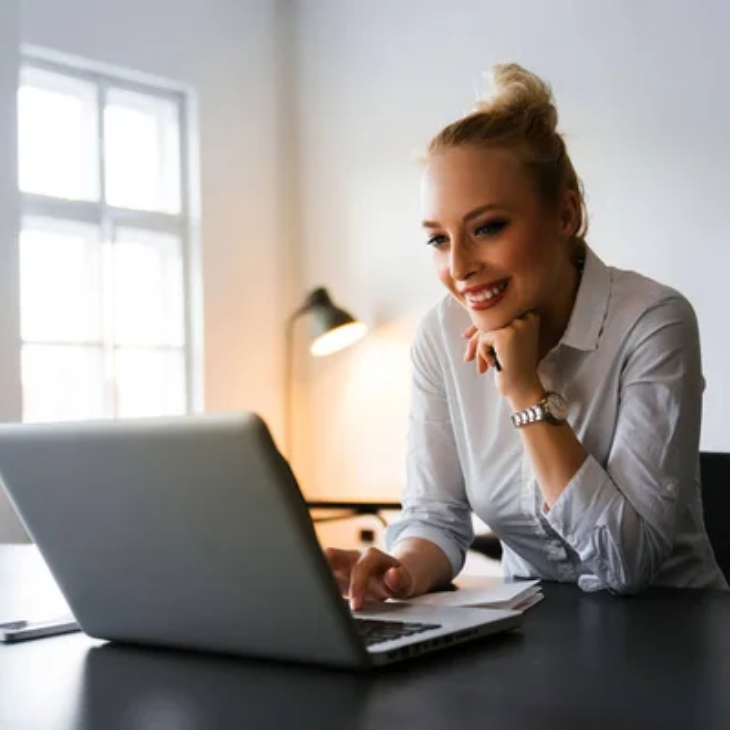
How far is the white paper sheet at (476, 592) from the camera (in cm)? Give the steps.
Edges: (421, 596), (536, 600)
Actual span ≈ 11.9 cm
Apparent span = √((536 - 421)² + (600 - 596)²) = 115 px
Focal length ≈ 1190 px
Depth = focal length · actual span / apparent span = 1190 · 11.9 / 115 = 123.1 cm
